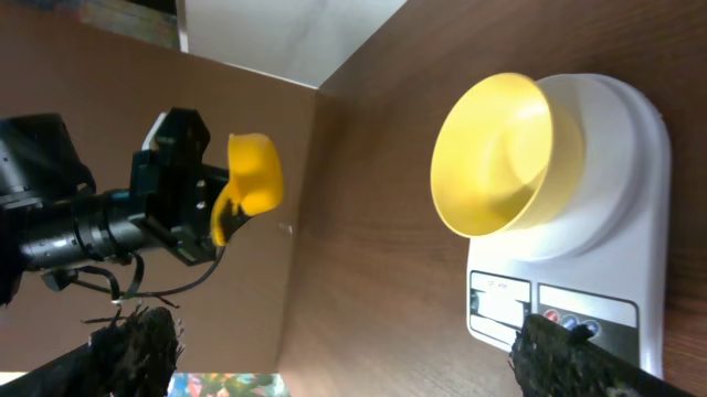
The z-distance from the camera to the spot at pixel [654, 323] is 0.203 m.
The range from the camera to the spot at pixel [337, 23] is 0.709 m.
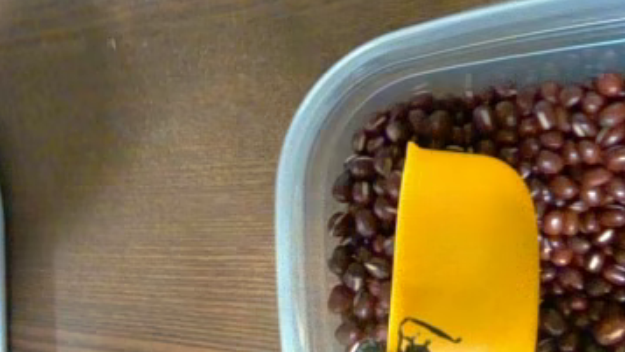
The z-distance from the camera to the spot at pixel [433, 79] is 0.143 m.
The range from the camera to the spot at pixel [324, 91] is 0.142 m.
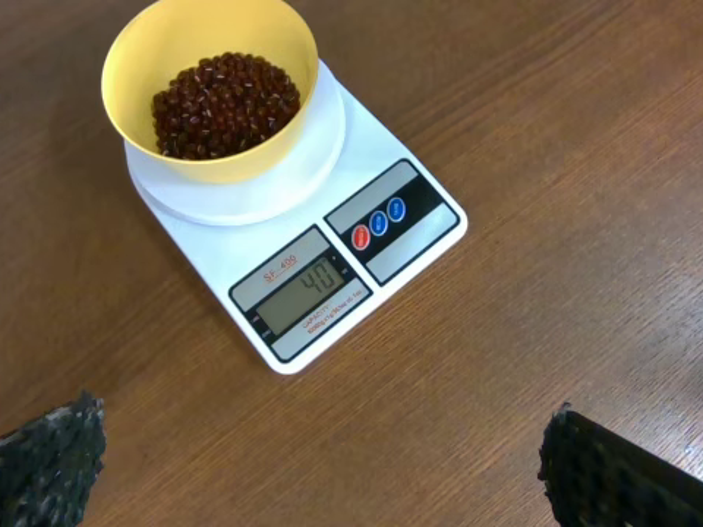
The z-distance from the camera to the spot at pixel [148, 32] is 0.274 m.
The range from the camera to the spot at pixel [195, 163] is 0.236 m.
